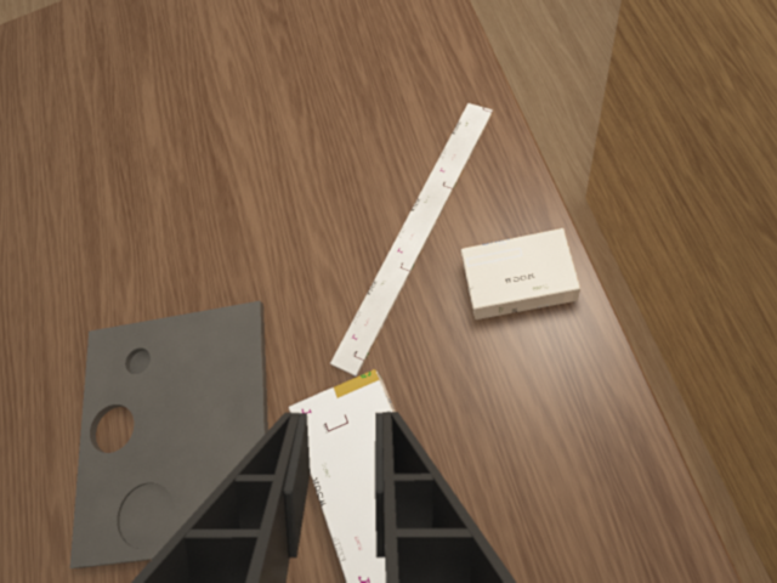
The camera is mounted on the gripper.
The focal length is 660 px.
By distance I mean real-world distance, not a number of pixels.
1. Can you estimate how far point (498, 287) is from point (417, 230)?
94 mm
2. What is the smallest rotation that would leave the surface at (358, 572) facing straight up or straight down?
0°
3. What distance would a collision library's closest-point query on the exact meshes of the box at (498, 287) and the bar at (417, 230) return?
36 mm
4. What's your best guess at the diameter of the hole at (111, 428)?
40 mm
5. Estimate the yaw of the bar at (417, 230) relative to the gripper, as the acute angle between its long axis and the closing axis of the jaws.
62°
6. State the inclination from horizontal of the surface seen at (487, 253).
0°
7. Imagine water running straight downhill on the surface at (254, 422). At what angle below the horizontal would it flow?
0°
